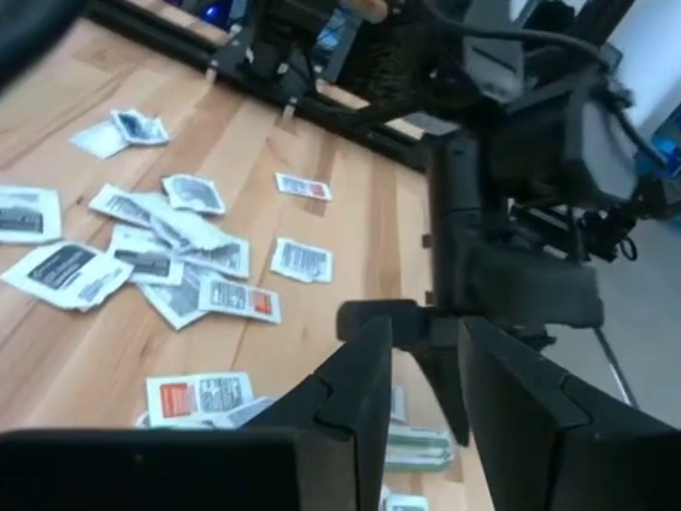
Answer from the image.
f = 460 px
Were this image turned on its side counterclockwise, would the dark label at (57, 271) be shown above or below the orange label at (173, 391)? below
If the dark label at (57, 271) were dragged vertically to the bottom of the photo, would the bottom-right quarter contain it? no
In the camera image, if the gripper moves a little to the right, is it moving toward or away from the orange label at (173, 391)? away from
